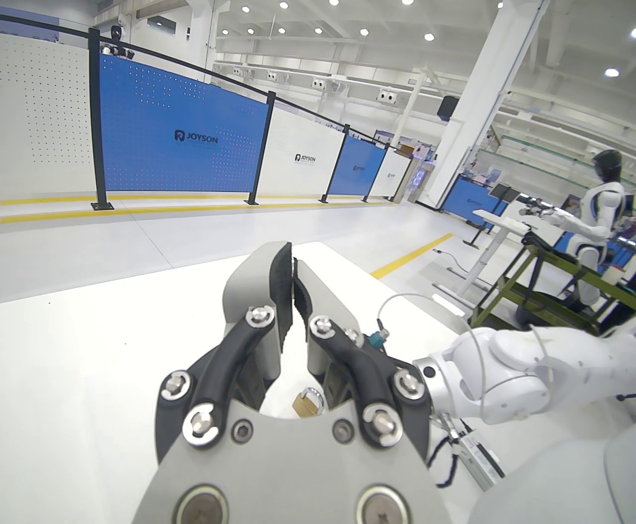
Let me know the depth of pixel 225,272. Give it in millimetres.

Depth: 588 millimetres.

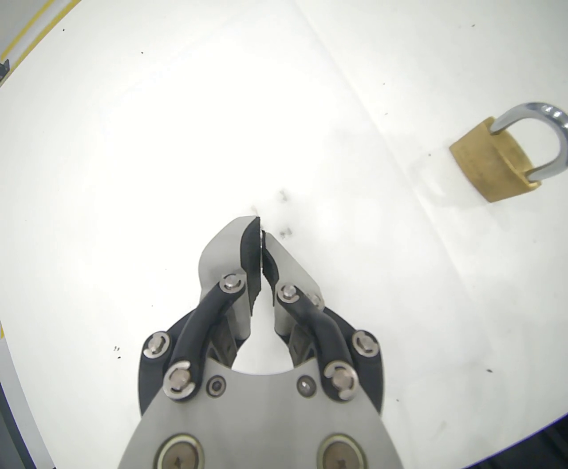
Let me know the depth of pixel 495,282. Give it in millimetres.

Depth: 126 millimetres.

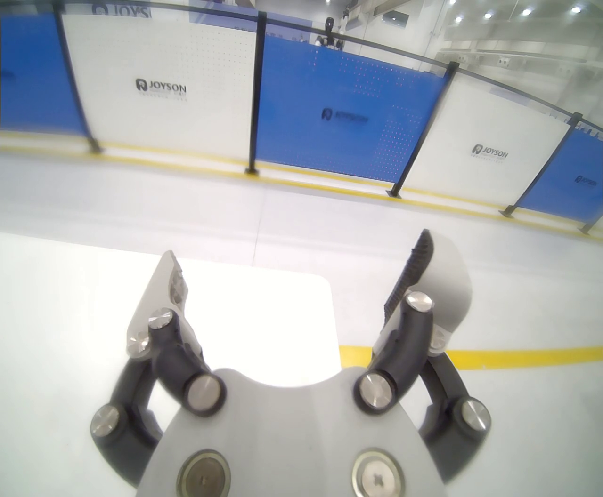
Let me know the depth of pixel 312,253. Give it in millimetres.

Depth: 1443 millimetres.

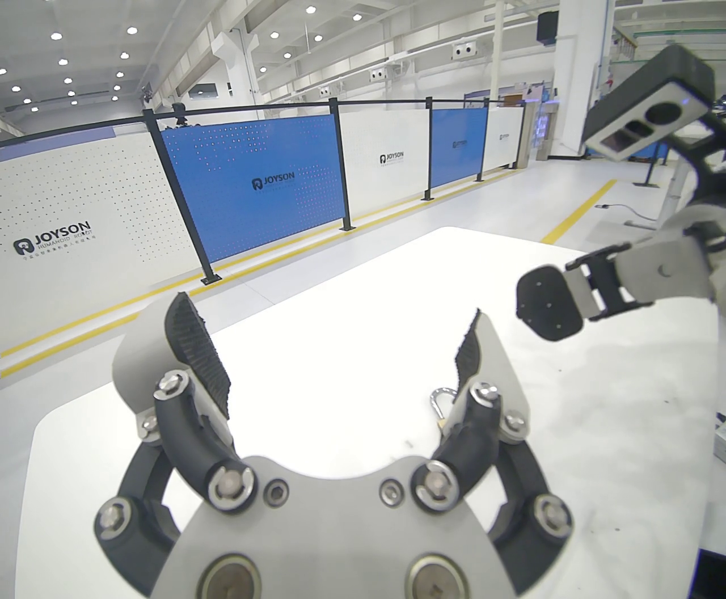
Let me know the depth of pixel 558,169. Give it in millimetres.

Depth: 4204 millimetres.

